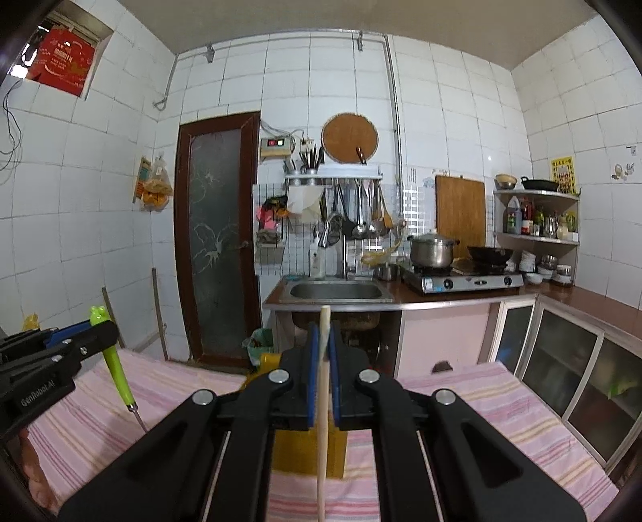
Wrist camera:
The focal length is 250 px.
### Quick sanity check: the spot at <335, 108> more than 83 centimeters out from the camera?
yep

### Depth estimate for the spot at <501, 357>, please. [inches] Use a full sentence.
The spot at <501, 357> has a depth from the camera of 43.5 inches.

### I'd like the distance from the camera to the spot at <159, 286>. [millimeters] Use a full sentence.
From where the picture was taken, the spot at <159, 286> is about 1637 millimeters away.

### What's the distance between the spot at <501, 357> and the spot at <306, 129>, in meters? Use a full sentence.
The estimated distance from the spot at <306, 129> to the spot at <501, 357> is 1.884 meters.

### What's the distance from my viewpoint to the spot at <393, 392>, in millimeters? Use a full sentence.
Measured from the camera, the spot at <393, 392> is 68 millimeters away.

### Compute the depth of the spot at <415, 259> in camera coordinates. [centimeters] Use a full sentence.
The distance from the camera to the spot at <415, 259> is 125.5 centimeters.

